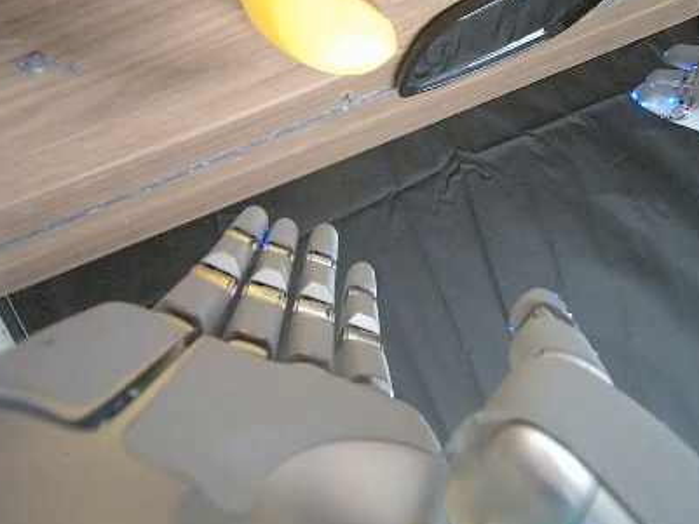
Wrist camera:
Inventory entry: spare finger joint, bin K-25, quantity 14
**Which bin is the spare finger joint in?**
Bin K-25

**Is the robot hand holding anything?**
No, the hand is empty.

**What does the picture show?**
A grey robotic hand is held open near a wood-grain surface with a smooth yellow object and a glossy black object on it, with dark fabric below.

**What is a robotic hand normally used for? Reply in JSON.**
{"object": "robotic hand", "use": "grasping and handling objects"}

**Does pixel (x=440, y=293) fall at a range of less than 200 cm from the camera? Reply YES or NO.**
YES.

